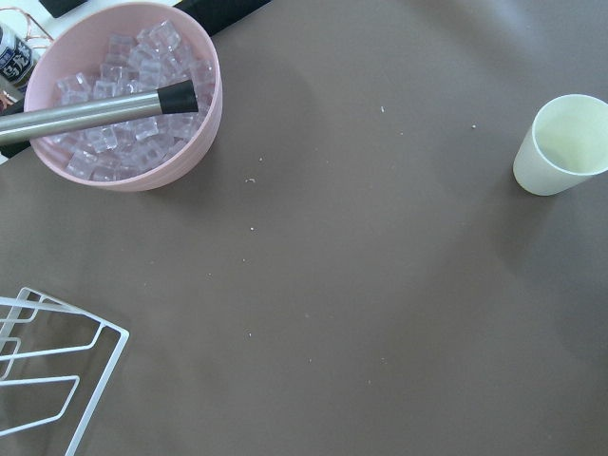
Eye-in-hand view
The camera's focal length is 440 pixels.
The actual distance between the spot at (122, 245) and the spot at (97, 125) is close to 130 millimetres.
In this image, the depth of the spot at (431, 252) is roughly 446 millimetres.
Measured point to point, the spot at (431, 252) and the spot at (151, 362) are 306 millimetres apart.
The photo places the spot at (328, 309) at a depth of 443 millimetres.
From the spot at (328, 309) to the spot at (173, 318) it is 161 millimetres.
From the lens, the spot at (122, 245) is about 486 millimetres away.
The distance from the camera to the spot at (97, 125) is 434 millimetres.
